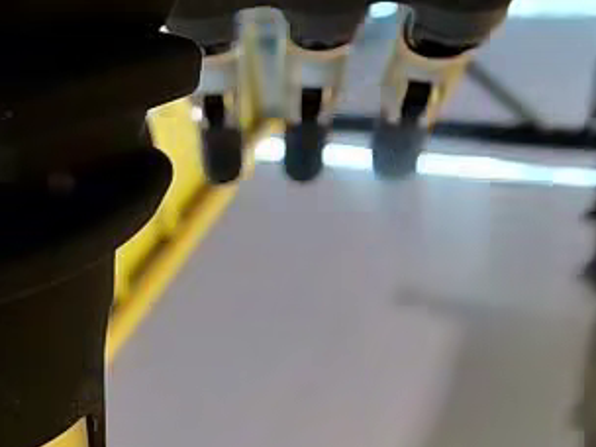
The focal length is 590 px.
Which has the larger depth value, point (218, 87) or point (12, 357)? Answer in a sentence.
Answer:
Of point (218, 87) and point (12, 357), the more distant from the viewpoint is point (218, 87).
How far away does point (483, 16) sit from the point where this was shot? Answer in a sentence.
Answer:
The camera is separated from point (483, 16) by 10.5 centimetres.
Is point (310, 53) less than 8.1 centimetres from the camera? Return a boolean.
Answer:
false
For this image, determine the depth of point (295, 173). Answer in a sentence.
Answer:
The camera sees point (295, 173) at a depth of 19.3 centimetres.
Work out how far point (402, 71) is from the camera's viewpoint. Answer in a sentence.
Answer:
Judging by eye, point (402, 71) is 15.1 centimetres from the camera.
